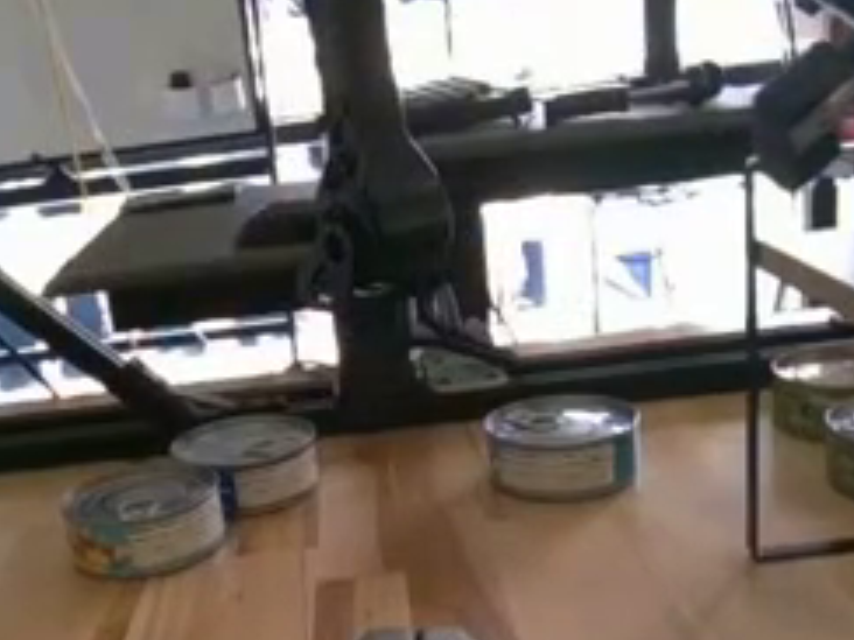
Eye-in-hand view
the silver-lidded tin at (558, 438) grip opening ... 8.0 centimeters.
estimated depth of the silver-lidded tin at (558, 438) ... 60.9 centimeters.
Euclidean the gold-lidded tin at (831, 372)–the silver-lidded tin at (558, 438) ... 17.8 centimeters.
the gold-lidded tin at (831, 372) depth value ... 65.4 centimeters.
